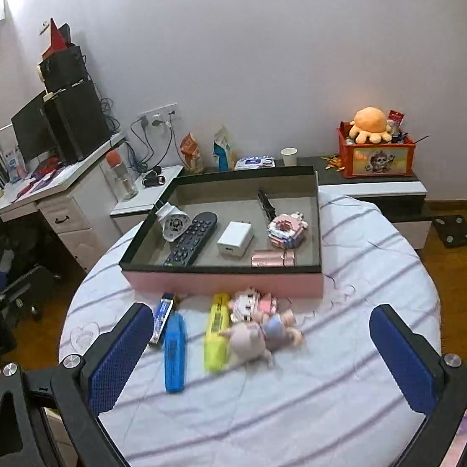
**From the camera's view, which side of the blue highlighter located at (175,358) should I push, right or left, to slide it away from the blurred small doll?**
Right.

**Looking from the bottom of the picture upward, is the yellow highlighter located at (215,331) seen later than the black remote?**
No.

**Which one, the pink block toy or the blue highlighter located at (175,358), is not the leftmost of the two?**
The pink block toy.

**Which side of the photo, top or bottom, should a crop start from so that the yellow highlighter located at (215,331) disappears before the black clip?**
Bottom.

**If an editor dragged the two together until they overlapped, respecting occlusion by depth, which of the blurred small doll or the white charger cube located at (235,239) would stay fully visible?**
The blurred small doll.

**With zero at the image's left edge, would a horizontal ruler reading at the white plug adapter exceed one at the rose-gold cylinder located at (273,258)?**
No.

